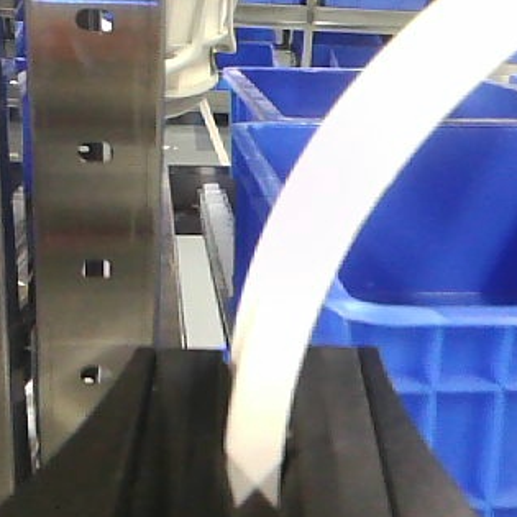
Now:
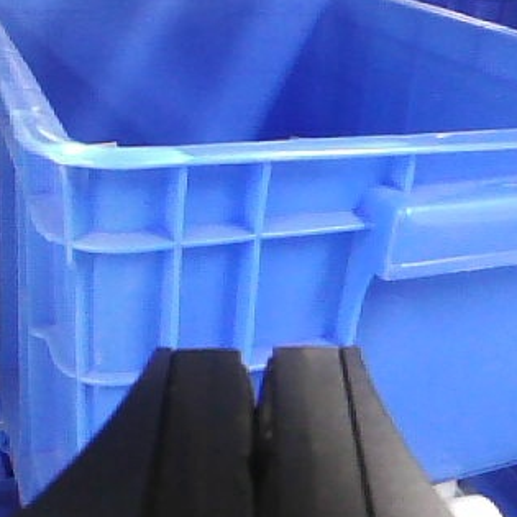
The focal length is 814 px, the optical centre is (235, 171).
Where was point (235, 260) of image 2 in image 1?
[481, 407]
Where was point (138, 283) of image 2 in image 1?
hidden
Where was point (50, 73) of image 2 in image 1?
hidden
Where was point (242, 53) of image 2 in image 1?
[478, 192]
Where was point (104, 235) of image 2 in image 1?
hidden
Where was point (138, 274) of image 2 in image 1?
hidden
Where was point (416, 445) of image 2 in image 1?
out of view
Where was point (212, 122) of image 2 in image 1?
[448, 255]
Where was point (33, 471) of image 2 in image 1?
out of view
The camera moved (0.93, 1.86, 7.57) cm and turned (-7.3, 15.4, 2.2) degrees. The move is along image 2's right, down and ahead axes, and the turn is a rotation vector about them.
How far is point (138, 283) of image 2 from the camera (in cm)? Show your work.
Same point in image 1: hidden, so can't triangulate
Estimated depth ≈ 26.2 cm
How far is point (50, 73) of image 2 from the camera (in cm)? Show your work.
Same point in image 1: hidden, so can't triangulate
Estimated depth ≈ 62.0 cm
